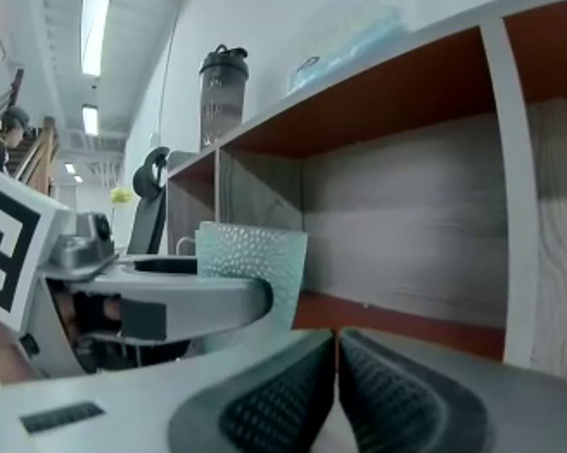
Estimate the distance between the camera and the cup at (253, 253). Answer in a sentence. Its depth is about 15.1 cm.
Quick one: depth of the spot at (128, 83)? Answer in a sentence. The spot at (128, 83) sits about 272.4 cm away.
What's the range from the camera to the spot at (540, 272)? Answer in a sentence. It's about 15.2 cm away.
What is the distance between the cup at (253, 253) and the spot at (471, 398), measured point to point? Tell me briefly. About 12.3 cm, straight-line.
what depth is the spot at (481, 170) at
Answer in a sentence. I'd estimate 18.9 cm.
